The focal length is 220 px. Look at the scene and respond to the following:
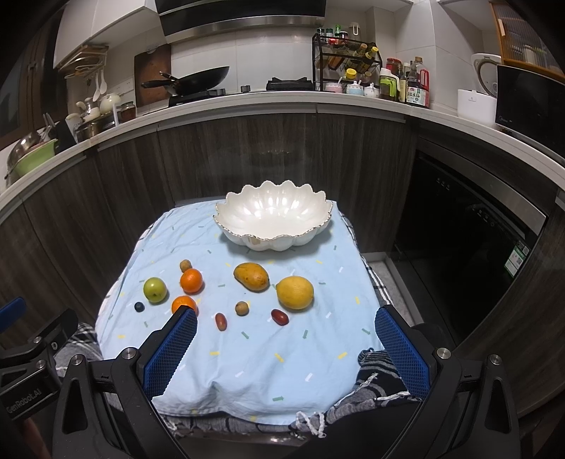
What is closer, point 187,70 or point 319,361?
point 319,361

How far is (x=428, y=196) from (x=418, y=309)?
46.5cm

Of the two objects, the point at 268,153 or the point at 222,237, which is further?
the point at 268,153

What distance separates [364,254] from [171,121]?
1049 millimetres

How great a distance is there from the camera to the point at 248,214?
589 mm

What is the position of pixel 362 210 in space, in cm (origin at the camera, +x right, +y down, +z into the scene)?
(33.4, -14.1, 89.9)

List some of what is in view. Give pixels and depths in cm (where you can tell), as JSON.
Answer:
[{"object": "black wire spice rack", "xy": [348, 57]}, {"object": "white countertop", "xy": [247, 101], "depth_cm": 59.4}]

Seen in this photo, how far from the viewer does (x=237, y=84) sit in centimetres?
98.7

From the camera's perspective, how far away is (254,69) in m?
0.94

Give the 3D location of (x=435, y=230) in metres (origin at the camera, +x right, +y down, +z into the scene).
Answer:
(0.538, -0.046, 0.646)

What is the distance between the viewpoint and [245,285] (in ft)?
1.27

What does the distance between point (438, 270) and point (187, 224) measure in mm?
848

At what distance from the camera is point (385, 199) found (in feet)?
2.84

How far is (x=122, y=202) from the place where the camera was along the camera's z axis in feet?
2.60

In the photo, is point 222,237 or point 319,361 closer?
point 319,361

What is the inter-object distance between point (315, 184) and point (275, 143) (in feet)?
0.72

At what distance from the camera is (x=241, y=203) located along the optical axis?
591mm

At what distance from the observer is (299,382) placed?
0.821ft
